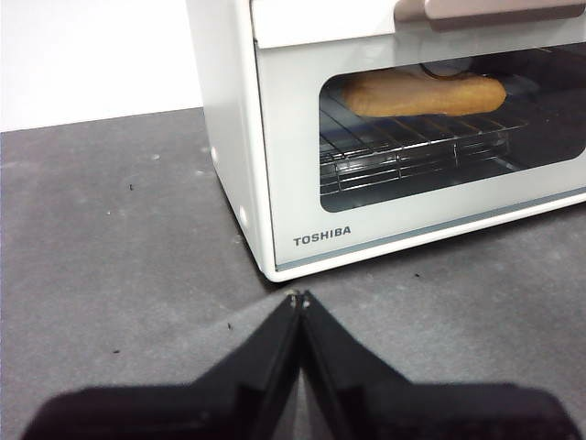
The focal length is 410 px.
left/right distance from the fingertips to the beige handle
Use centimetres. From here, 6.6 centimeters to the right.
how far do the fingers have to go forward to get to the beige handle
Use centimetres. Looks like 11.0 centimeters.
